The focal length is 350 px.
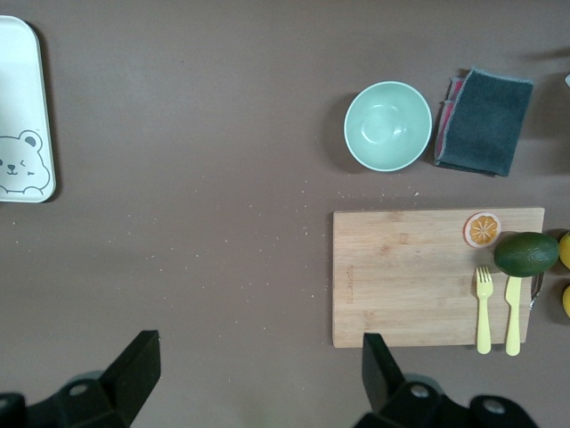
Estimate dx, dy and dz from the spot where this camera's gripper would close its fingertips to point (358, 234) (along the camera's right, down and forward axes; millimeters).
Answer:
(123, -29, 380)

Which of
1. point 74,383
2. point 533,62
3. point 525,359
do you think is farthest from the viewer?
point 525,359

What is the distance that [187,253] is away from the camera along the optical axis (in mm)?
571

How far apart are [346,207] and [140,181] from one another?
330mm

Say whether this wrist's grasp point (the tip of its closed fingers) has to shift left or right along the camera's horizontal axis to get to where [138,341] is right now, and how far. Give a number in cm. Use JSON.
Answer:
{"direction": "left", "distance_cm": 4.8}

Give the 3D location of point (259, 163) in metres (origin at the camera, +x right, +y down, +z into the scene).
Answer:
(-0.043, -0.080, 0.535)

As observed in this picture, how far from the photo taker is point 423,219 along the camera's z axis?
536 millimetres

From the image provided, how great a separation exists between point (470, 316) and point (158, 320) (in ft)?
1.75

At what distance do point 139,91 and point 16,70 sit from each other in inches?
7.06

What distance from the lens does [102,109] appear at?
519 millimetres

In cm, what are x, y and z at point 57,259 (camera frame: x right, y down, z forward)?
(-38.7, 7.3, 57.5)

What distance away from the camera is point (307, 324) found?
1.956 ft

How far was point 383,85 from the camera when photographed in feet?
1.50

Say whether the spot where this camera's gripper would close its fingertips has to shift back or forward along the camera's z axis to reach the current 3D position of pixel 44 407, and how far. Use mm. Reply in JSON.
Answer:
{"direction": "back", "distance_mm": 60}

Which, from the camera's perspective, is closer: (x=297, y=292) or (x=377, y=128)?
(x=377, y=128)

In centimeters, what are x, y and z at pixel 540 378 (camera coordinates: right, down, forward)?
(45.4, 29.2, 61.3)

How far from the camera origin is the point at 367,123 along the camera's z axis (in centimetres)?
50.6

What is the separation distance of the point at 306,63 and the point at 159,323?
49.1 cm

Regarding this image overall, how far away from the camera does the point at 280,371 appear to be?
2.034 ft

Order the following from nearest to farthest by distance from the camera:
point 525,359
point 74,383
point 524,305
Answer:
point 74,383
point 524,305
point 525,359

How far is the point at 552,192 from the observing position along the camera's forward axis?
53.8cm

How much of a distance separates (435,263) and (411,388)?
0.49m

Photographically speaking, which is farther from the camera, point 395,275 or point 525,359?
point 525,359

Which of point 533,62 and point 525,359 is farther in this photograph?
point 525,359

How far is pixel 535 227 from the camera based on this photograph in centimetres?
53.6

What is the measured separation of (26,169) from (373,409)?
2.040ft

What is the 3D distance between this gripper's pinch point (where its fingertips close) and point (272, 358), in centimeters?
49.1
